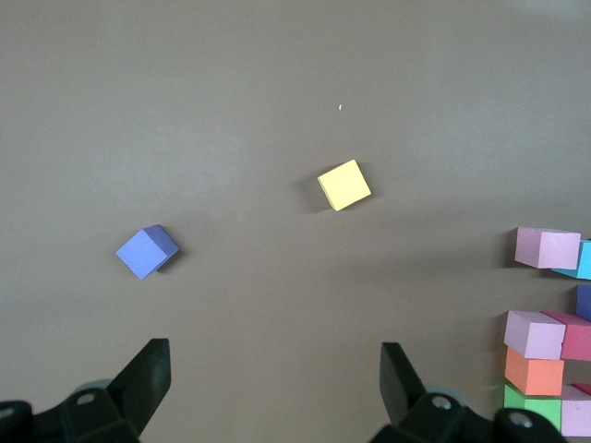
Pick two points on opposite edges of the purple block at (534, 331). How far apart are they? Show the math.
True size ≈ 8.2 cm
Edges: (530, 358), (538, 312)
Size in pixels = sqrt((538 - 530)^2 + (358 - 312)^2) = 47 px
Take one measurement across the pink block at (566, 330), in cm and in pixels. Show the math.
True size ≈ 7.7 cm
Edges: (566, 314), (566, 358)
Size in pixels = 358 - 314 = 44 px
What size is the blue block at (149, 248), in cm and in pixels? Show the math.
True size ≈ 7.8 cm
Edges: (128, 267), (166, 234)
Size in pixels = sqrt((166 - 128)^2 + (267 - 234)^2) = 50 px
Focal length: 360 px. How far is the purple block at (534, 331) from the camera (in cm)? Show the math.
Depth = focal length * true size / size in pixels = 360 * 8.2 / 47 = 62.8 cm
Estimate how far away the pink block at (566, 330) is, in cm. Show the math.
Depth = focal length * true size / size in pixels = 360 * 7.7 / 44 = 63.0 cm
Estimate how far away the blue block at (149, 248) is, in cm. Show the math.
Depth = focal length * true size / size in pixels = 360 * 7.8 / 50 = 56.2 cm
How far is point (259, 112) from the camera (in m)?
0.596
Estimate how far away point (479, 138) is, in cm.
60.3
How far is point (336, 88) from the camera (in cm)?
59.3
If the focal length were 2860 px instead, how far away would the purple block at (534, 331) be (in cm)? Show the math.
Depth = focal length * true size / size in pixels = 2860 * 8.2 / 47 = 499.0 cm
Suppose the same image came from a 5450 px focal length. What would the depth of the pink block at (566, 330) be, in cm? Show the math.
Depth = focal length * true size / size in pixels = 5450 * 7.7 / 44 = 953.8 cm
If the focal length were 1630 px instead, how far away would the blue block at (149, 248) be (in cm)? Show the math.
Depth = focal length * true size / size in pixels = 1630 * 7.8 / 50 = 254.3 cm
